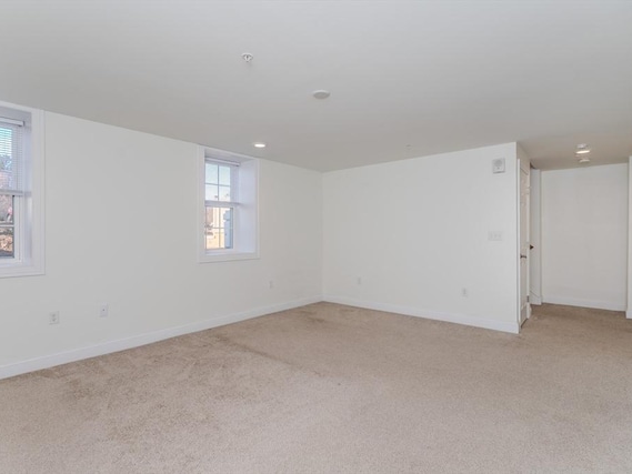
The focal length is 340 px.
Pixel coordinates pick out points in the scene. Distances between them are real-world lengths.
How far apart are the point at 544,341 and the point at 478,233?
4.68 feet

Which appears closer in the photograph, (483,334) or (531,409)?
(531,409)

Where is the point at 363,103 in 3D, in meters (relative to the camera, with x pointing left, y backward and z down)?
(-0.39, -2.84, -1.11)

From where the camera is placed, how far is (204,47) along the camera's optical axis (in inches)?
77.7

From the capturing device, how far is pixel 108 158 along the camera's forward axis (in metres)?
3.36

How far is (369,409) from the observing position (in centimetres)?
233

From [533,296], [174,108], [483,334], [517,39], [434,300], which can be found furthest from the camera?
[533,296]

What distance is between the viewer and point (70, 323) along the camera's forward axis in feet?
10.2

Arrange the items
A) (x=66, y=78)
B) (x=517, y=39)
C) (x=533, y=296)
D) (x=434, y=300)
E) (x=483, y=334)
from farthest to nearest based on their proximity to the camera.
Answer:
(x=533, y=296)
(x=434, y=300)
(x=483, y=334)
(x=66, y=78)
(x=517, y=39)

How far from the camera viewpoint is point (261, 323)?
448 centimetres

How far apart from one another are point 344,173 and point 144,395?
170 inches

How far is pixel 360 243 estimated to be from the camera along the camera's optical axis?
5.59 m

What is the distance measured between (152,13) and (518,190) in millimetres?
4171

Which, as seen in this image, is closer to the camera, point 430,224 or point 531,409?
point 531,409

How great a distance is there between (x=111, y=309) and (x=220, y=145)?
2.21 meters

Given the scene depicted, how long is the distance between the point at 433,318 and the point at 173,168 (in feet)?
12.9

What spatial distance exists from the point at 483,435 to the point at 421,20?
2347 millimetres

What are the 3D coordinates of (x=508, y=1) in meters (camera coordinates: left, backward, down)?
(-0.90, -1.63, -1.11)

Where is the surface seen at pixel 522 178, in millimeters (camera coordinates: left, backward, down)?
(-2705, -4553, -773)

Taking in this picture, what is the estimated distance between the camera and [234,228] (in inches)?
195

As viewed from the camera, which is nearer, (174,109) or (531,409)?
(531,409)

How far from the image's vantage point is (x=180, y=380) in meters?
2.74

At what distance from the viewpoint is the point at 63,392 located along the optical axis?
2.50 meters
